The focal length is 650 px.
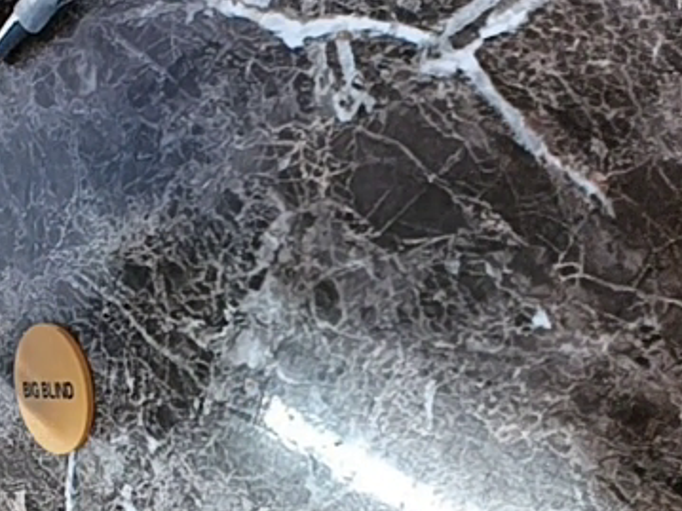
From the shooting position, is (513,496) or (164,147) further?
(164,147)

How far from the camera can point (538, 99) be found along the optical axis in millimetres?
129

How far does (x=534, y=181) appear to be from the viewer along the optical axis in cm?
13.0

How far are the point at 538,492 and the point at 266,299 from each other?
8.2 cm

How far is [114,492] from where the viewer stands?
0.202 m

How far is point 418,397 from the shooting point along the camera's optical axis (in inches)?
5.68

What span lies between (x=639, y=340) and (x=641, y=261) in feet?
0.051

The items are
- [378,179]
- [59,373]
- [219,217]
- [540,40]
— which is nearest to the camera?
[540,40]

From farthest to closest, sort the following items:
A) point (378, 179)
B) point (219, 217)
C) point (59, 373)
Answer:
point (59, 373), point (219, 217), point (378, 179)

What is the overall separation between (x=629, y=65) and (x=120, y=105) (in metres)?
0.149

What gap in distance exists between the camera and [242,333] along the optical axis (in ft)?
0.562

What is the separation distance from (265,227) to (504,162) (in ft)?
0.211

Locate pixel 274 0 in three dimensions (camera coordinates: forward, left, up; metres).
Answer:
(0.165, 0.016, 0.068)

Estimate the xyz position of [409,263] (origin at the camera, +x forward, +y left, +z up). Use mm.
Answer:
(145, -15, -2)

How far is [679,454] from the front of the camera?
11.4 centimetres

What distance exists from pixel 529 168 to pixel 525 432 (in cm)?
5.5

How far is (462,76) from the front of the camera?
0.138 meters

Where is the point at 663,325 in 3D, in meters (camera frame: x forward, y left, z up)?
(0.116, -0.063, -0.012)

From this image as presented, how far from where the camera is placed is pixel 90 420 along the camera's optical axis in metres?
0.206

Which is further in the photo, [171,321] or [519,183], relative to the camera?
[171,321]

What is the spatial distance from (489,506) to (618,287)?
55 millimetres

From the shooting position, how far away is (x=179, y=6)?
0.183m

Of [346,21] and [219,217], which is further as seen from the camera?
[219,217]
